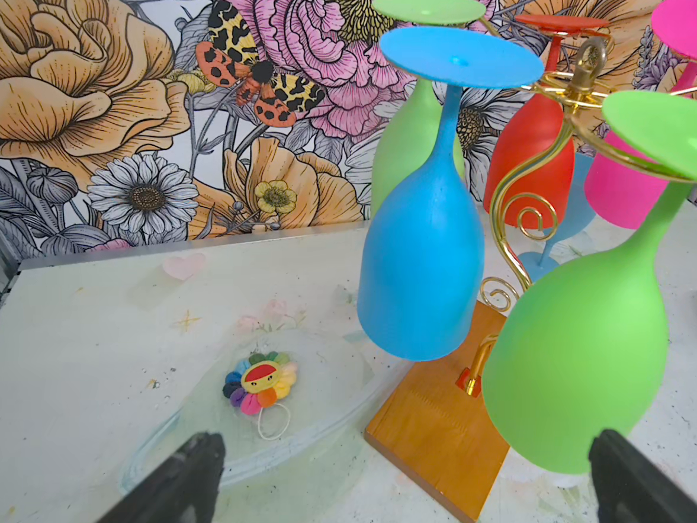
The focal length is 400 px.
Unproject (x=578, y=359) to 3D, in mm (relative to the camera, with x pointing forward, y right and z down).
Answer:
(172, 105, 42)

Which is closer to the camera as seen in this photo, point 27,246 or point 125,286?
point 125,286

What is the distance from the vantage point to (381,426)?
39.3 cm

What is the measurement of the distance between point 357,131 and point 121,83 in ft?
0.94

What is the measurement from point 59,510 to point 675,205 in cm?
48.0

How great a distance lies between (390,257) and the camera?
0.22 metres

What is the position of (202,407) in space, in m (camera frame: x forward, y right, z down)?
(0.437, -0.140, 0.134)

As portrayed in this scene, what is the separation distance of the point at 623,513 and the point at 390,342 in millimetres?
170

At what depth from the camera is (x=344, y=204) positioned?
653 millimetres

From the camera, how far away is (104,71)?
483mm

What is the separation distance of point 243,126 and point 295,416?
34.6 centimetres

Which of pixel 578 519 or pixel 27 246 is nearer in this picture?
pixel 578 519

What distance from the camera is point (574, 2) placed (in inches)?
19.76

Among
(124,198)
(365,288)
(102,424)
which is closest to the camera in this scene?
(365,288)

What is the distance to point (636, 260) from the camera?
155 mm

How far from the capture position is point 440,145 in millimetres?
197

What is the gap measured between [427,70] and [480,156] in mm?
528

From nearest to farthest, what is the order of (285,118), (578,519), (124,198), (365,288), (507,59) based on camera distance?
(507,59), (365,288), (578,519), (285,118), (124,198)

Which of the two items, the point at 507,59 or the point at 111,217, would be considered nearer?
the point at 507,59

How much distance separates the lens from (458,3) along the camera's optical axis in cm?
25.1

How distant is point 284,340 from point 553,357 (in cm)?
35.6

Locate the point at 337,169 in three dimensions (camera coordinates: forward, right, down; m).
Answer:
(0.611, -0.013, -0.133)

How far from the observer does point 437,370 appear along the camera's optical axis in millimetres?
433
